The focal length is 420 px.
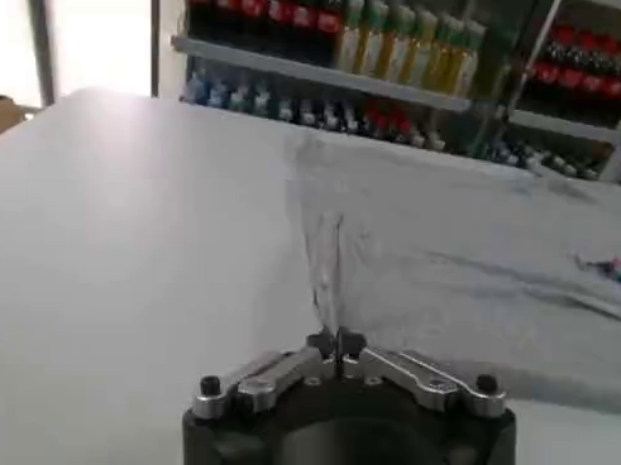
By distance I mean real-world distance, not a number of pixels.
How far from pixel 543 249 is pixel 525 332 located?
147 millimetres

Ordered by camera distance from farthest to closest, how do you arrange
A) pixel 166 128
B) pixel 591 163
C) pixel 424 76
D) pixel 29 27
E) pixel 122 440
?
pixel 29 27 > pixel 591 163 > pixel 424 76 > pixel 166 128 > pixel 122 440

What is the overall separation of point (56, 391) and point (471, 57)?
1323mm

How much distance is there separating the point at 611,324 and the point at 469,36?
1128 millimetres

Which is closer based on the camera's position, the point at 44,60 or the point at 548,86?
the point at 548,86

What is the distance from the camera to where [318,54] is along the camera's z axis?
1.23 metres

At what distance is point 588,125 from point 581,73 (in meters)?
0.16

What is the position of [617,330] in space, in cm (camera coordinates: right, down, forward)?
(21.7, 6.9, 29.1)

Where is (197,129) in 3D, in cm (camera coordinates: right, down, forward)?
(-12.4, -11.3, 46.0)

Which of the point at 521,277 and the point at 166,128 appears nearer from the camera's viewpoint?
the point at 521,277

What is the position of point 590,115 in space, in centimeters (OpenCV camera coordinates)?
(90.0, -37.7, 133.9)

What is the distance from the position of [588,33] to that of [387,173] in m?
1.34

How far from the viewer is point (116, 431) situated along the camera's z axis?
6.68 inches

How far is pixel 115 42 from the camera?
1717 mm

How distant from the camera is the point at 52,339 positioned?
0.20m

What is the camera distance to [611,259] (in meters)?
0.40

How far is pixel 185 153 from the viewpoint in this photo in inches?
15.96

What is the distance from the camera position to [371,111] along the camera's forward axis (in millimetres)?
1358

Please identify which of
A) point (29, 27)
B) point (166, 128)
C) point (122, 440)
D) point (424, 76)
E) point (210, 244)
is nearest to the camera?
point (122, 440)

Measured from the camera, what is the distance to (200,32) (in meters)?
1.17

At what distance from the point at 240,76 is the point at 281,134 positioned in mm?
1010

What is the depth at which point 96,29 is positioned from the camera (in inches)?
66.58

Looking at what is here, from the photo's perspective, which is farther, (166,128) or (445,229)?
(166,128)
